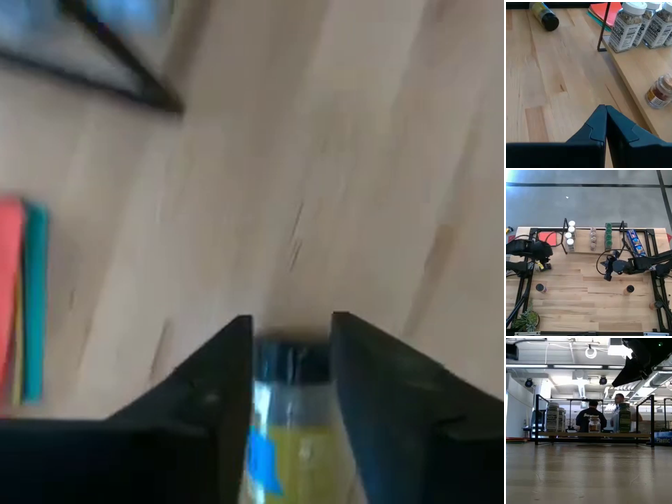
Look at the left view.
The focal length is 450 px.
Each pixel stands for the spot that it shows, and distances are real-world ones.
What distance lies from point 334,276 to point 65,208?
6.71 inches

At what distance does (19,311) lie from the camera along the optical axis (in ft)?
0.89

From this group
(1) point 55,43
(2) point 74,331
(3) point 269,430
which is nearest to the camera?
(3) point 269,430

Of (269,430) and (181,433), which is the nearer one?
(181,433)

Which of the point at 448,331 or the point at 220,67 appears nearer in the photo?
the point at 448,331

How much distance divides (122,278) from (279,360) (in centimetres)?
11.3

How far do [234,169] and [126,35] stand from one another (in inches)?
3.56

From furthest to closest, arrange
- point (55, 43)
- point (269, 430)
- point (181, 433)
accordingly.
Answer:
point (55, 43), point (269, 430), point (181, 433)

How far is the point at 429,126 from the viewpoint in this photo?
0.26 metres

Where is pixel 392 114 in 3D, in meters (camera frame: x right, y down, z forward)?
(0.080, -0.078, 0.259)

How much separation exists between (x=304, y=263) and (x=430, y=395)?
19.8 cm

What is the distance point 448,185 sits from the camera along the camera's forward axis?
9.99 inches

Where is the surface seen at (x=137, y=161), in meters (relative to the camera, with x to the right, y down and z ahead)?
(-0.070, -0.055, 0.276)

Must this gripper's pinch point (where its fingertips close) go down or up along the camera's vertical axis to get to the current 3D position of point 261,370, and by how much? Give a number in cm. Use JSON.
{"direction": "down", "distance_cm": 3.9}

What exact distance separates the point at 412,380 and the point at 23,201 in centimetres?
26.4

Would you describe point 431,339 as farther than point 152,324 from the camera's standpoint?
No

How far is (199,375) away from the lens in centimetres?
7.2

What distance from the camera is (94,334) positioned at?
27.7 cm

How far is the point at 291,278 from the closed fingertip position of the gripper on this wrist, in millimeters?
155

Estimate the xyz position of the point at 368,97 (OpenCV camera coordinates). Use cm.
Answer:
(6.7, -8.8, 26.1)

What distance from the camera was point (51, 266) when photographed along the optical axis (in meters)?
0.28

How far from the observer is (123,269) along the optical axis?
276 millimetres

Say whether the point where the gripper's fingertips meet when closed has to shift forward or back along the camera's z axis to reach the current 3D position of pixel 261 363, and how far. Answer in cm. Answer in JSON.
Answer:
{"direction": "forward", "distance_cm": 11.8}

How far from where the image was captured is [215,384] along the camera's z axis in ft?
0.23

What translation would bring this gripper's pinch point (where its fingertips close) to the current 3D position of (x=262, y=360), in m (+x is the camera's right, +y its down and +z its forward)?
(-0.004, 0.034, 0.118)

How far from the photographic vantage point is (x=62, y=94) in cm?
28.3

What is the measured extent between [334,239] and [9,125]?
21.7 cm
